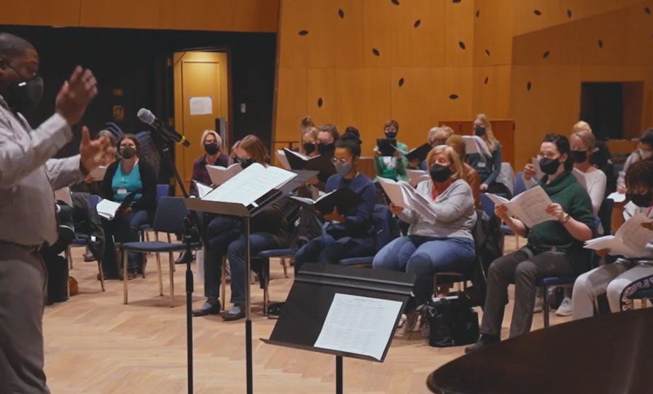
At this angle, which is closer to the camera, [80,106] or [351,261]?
[80,106]

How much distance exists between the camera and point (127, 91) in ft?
54.6

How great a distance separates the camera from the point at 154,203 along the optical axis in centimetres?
961

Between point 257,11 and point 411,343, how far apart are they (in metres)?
9.66

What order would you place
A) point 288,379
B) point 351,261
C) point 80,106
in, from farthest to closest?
point 351,261 → point 288,379 → point 80,106

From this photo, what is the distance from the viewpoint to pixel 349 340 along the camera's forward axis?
12.2 feet

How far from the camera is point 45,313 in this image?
323 inches

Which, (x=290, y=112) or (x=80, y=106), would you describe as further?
(x=290, y=112)

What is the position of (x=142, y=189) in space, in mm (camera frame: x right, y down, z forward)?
(-1587, -67, 9572)

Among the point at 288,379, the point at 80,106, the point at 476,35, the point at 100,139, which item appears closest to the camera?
the point at 80,106

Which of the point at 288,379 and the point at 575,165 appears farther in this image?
the point at 575,165

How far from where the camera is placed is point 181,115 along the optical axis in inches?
681

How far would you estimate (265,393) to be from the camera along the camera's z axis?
5.77 meters

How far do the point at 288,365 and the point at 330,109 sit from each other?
9.62 m

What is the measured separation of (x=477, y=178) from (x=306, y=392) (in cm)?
253

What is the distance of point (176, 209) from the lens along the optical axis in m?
8.80

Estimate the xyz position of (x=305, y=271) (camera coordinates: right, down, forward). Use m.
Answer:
(-0.07, 0.27, 3.96)

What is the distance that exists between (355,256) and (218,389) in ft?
6.55

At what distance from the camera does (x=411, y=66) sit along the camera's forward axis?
51.7 ft

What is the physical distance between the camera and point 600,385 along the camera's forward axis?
3089 mm

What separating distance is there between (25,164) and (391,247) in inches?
162

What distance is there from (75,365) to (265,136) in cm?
1081

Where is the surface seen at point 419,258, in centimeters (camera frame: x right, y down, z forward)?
(57, 38, 681)
